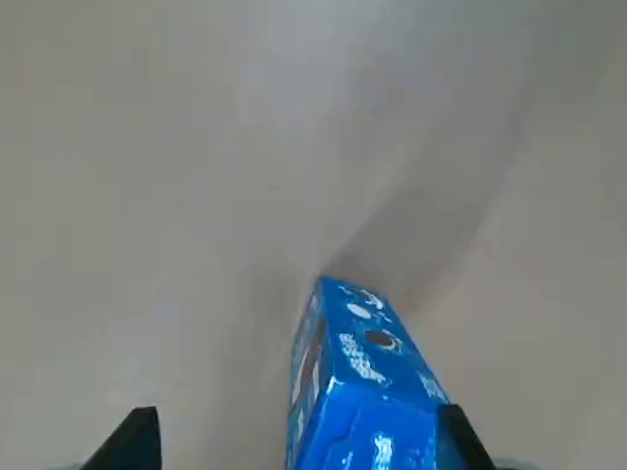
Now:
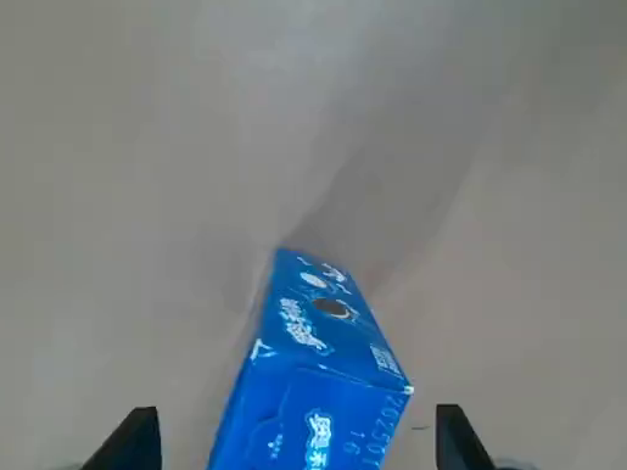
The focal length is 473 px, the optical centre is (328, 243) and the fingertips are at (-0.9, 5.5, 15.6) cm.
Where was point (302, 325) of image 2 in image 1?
[362, 359]
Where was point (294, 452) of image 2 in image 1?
[361, 466]
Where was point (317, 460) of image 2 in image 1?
out of view
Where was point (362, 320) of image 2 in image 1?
[406, 349]
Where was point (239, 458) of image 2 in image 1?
out of view
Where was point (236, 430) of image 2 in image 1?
[315, 449]
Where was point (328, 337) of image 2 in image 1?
[384, 370]
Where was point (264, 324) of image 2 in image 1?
[334, 361]
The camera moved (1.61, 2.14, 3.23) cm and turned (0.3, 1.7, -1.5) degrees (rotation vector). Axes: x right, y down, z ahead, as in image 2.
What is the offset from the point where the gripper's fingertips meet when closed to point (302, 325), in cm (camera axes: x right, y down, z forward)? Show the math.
In image 1: (362, 359)
Lens distortion: small
With the camera's turn undone = (362, 359) rotated by (-0.3, -1.7, 1.5) degrees = (345, 362)
Shift in x = 345 - 302 = 43 px
Pixels from centre = 345 - 328 = 17 px
Depth = (focal length * move right - pixels from centre * move ahead) / shift = (473 * 1.61 - 17 * 3.23) / 43 = (761.53 - 54.91) / 43 = 706.62 / 43 = 16.4 cm
Right of the camera = (x - centre x) * depth / focal length = (302 - 328) * 16.4 / 473 = -0.9 cm
Down from the camera = (y - centre y) * depth / focal length = (325 - 243) * 16.4 / 473 = 2.8 cm
Offset = (right, down, depth) - fingertips = (-0.9, 2.8, 16.4) - (-0.9, 5.5, 15.6) = (0.0, -2.7, 0.8) cm
Would the fingertips close on that exact spot? no
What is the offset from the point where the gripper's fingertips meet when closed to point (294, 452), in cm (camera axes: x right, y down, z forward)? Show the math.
In image 1: (361, 466)
Lens distortion: small
With the camera's turn undone = (361, 466) rotated by (-0.3, -1.7, 1.5) degrees = (341, 469)
Shift in x = 341 - 294 = 47 px
Pixels from centre = 341 - 328 = 13 px
Depth = (focal length * move right - pixels from centre * move ahead) / shift = (473 * 1.61 - 13 * 3.23) / 47 = (761.53 - 41.99) / 47 = 719.54 / 47 = 15.3 cm
Right of the camera = (x - centre x) * depth / focal length = (294 - 328) * 15.3 / 473 = -1.1 cm
Down from the camera = (y - centre y) * depth / focal length = (452 - 243) * 15.3 / 473 = 6.8 cm
Offset = (right, down, depth) - fingertips = (-1.1, 6.8, 15.3) - (-0.9, 5.5, 15.6) = (-0.2, 1.3, -0.3) cm
Would the fingertips close on that exact spot? maybe
